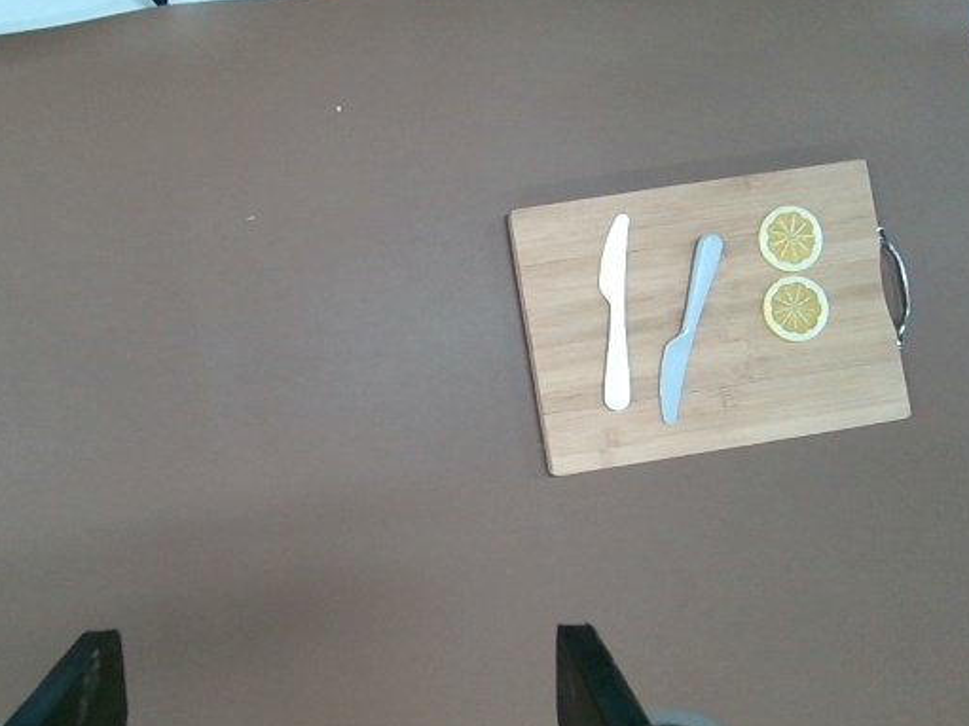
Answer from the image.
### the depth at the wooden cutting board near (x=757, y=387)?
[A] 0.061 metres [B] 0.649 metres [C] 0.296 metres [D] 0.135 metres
[B]

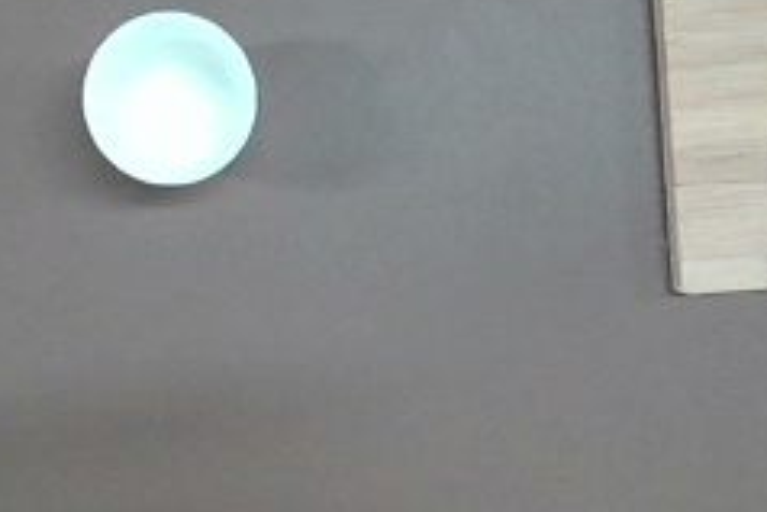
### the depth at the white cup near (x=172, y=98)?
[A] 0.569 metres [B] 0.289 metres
[A]

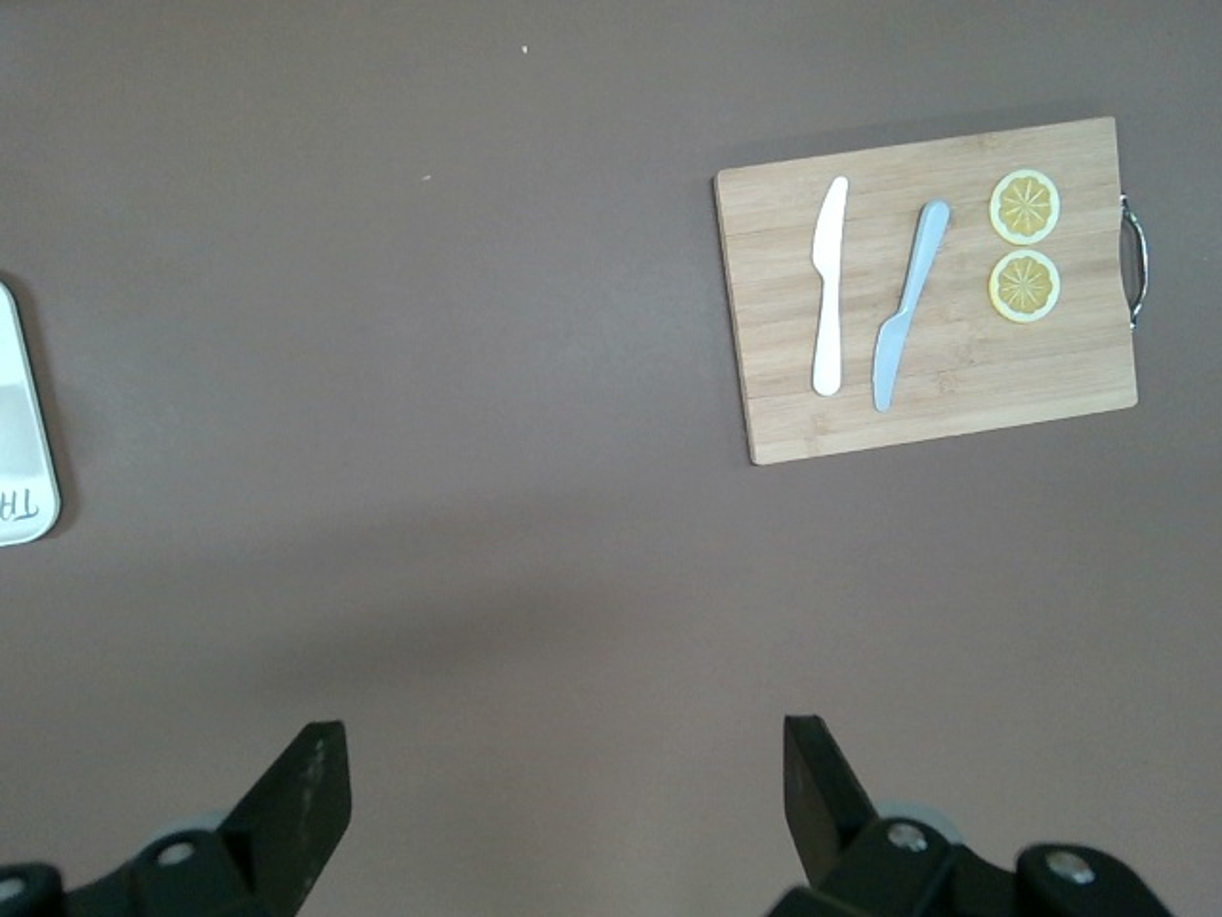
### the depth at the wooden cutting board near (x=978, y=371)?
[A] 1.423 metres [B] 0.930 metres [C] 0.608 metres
[C]

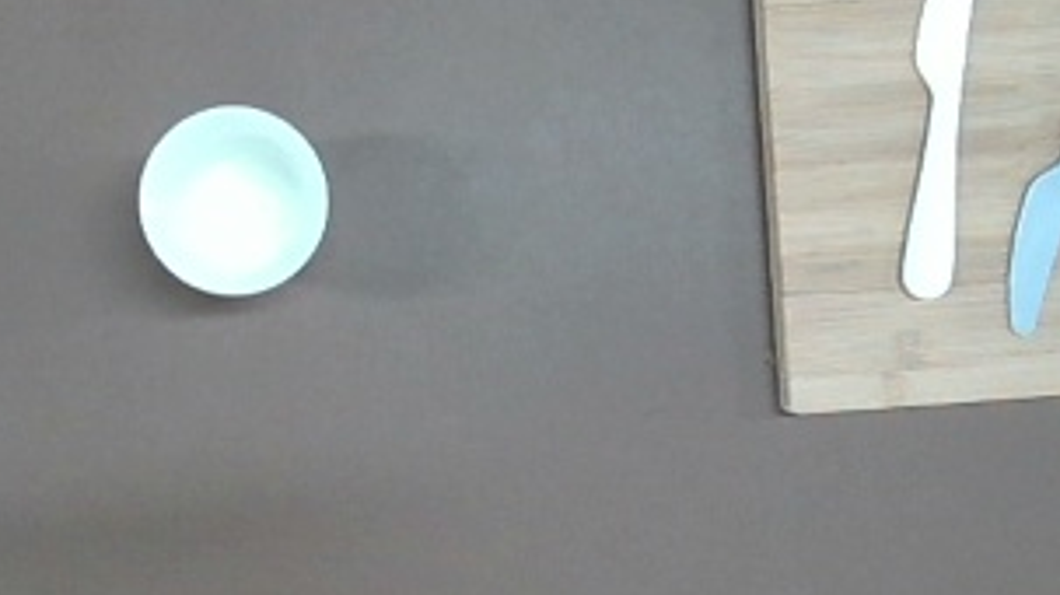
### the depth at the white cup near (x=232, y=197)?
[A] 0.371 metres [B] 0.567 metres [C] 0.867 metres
[B]

